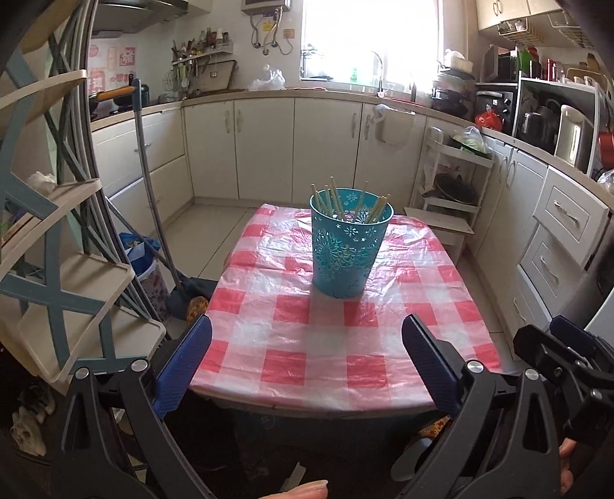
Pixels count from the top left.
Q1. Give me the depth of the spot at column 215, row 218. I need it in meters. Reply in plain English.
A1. The spot at column 215, row 218 has a depth from the camera of 1.478 m.

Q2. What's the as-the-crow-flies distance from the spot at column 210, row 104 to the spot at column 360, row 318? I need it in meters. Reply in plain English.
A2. Measured in 3D, the distance from the spot at column 210, row 104 to the spot at column 360, row 318 is 1.458 m.

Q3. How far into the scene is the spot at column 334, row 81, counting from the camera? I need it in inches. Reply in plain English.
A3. In camera coordinates, the spot at column 334, row 81 has a depth of 57.8 in.

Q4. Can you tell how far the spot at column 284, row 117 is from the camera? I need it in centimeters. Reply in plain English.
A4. The spot at column 284, row 117 appears at a camera distance of 119.4 cm.

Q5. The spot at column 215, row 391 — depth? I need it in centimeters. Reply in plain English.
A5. Measured from the camera, the spot at column 215, row 391 is 24.9 cm away.

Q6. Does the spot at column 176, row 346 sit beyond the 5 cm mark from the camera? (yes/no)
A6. yes

